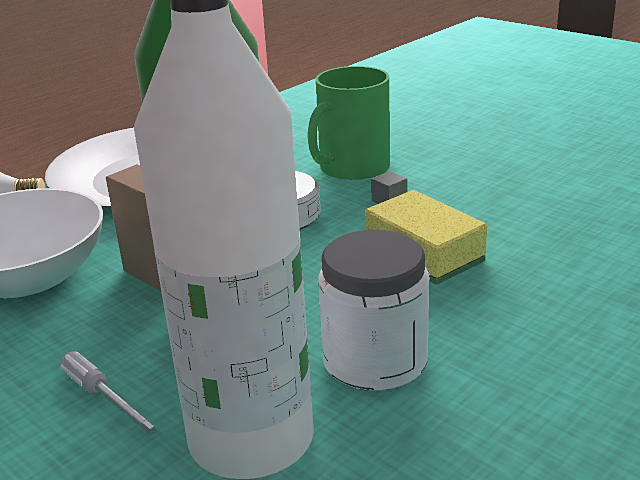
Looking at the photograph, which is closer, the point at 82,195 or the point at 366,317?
the point at 366,317

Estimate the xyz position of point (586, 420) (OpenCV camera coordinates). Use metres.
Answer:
(0.184, 0.125, 0.570)

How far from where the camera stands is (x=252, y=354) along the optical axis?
0.491m

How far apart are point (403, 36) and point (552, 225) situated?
319.1 centimetres

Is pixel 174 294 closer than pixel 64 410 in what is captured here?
Yes

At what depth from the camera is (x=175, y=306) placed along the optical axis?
48.7cm

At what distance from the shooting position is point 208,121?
1.393 feet

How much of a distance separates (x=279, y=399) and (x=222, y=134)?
0.593 ft

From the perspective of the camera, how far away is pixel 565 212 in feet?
2.744

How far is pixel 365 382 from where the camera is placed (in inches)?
23.55

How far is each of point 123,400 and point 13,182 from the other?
38.3 cm

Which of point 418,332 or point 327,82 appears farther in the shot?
point 327,82

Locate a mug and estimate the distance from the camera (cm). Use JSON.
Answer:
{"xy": [351, 122], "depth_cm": 89.6}

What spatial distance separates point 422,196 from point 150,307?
0.909 ft

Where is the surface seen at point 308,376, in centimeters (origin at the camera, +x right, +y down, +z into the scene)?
(-0.8, 9.0, 54.4)

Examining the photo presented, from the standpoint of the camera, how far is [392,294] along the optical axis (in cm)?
56.6

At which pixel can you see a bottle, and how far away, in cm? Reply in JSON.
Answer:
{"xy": [227, 245], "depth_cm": 45.3}

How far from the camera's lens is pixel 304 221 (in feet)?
2.711

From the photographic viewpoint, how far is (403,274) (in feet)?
1.851
